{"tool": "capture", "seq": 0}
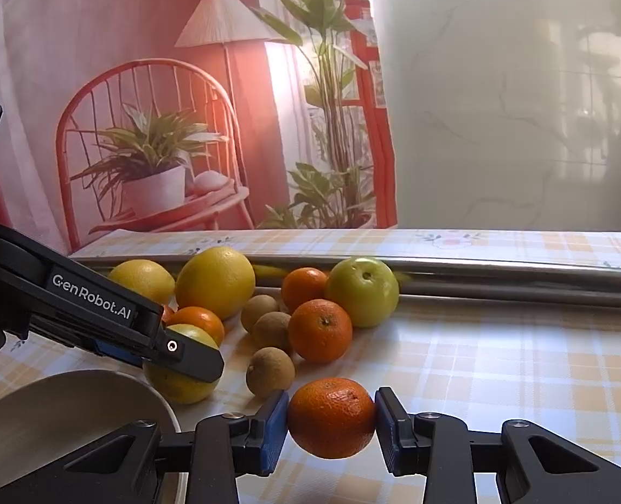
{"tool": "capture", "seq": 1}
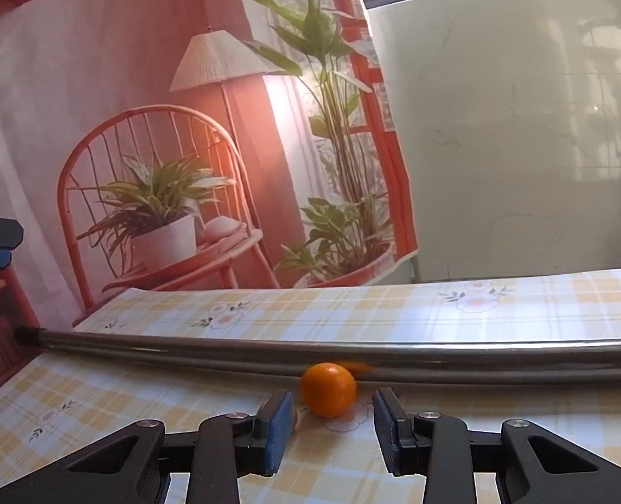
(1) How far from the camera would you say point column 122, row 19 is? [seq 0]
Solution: around 26.5 in
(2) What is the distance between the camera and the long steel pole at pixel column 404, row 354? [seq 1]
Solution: around 10.0 in
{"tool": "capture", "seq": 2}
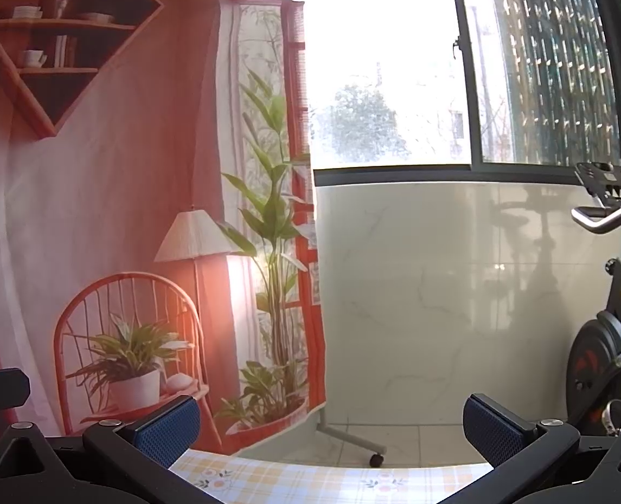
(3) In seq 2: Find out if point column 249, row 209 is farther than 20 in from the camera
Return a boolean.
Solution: true
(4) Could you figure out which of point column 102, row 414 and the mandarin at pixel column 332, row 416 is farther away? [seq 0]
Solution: point column 102, row 414
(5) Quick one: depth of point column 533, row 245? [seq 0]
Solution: around 13.5 in
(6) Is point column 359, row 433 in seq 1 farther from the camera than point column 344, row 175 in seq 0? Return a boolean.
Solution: false
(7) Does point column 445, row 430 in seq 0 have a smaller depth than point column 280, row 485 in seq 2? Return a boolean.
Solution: true
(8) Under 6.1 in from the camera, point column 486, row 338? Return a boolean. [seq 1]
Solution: false
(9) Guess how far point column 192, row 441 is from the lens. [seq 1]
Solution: around 3.4 in
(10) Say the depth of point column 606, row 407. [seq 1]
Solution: around 7.0 in
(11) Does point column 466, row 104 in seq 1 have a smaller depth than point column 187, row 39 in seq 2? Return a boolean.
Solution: false
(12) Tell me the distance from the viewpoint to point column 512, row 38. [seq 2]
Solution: around 56.8 in
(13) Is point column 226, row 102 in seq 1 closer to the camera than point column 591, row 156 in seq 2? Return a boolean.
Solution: true
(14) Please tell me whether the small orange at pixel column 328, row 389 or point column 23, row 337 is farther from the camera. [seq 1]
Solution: point column 23, row 337
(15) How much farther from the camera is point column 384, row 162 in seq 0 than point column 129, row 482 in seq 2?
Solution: 44.4 in
